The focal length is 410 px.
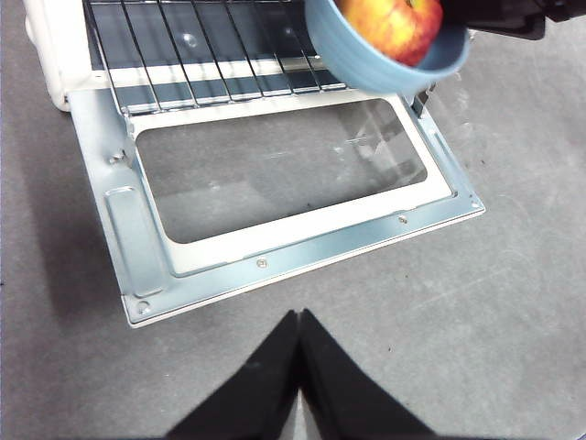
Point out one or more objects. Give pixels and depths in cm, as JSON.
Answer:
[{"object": "apple", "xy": [393, 26], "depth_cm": 26.8}]

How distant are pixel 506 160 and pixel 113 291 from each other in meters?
0.415

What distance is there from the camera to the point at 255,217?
0.337 meters

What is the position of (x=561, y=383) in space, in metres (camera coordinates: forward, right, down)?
(0.363, 0.228, 0.142)

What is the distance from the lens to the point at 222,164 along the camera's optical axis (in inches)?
13.74

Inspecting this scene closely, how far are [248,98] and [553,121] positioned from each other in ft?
1.340

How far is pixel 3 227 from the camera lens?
0.274 metres

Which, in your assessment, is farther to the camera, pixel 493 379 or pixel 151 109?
pixel 493 379

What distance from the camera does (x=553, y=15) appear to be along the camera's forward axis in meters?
0.247

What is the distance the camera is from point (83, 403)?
248 mm

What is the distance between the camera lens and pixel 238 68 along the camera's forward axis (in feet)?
1.087

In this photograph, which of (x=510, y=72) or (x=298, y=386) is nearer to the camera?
(x=298, y=386)

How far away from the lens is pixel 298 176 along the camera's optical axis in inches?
14.48

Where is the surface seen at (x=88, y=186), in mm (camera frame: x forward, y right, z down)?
(304, -154, -25)

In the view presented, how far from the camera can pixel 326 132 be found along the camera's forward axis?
40.0cm

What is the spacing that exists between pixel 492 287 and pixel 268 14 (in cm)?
31.3

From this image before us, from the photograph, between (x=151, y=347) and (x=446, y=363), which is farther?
(x=446, y=363)

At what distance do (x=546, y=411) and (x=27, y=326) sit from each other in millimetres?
393
